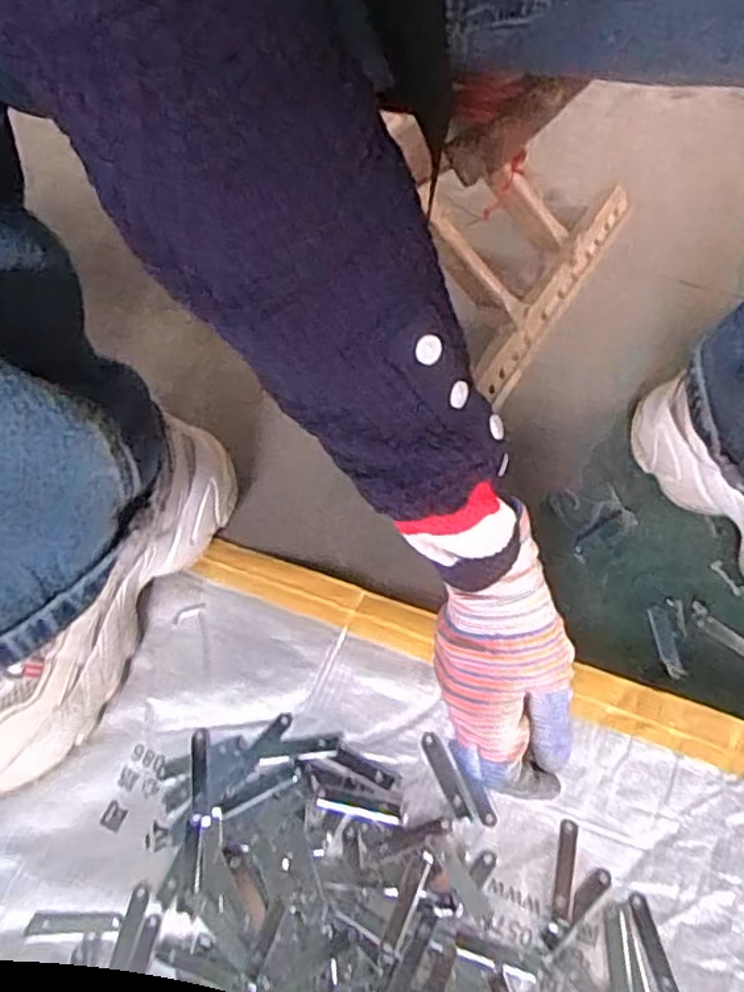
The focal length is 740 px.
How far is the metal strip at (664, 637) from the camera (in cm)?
47.1
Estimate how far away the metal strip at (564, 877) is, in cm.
40.2
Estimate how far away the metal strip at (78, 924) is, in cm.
39.7
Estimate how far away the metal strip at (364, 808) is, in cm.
42.4
